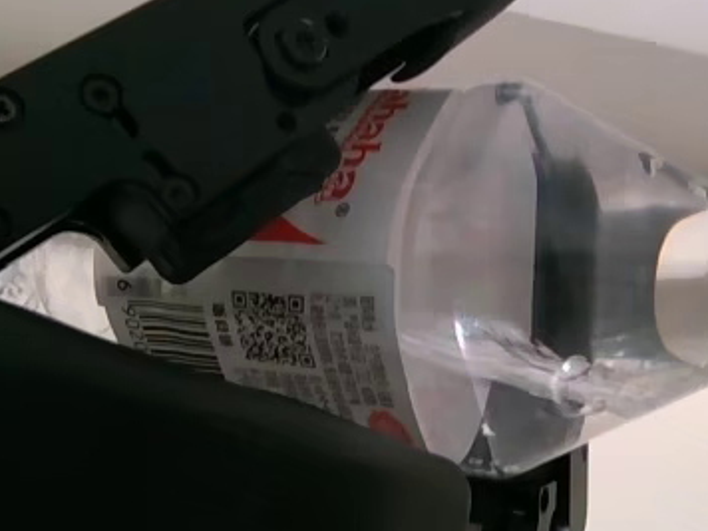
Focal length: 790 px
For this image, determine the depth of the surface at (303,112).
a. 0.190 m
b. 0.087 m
b.
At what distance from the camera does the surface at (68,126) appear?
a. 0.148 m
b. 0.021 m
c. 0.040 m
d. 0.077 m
d.
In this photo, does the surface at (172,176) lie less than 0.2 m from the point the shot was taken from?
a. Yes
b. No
a.
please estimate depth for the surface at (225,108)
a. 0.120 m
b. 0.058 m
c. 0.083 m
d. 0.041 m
c.
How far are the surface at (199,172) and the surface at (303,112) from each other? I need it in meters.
0.014 m.
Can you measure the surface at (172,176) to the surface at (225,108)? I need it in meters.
0.009 m.
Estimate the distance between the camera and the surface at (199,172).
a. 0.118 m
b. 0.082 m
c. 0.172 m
b.
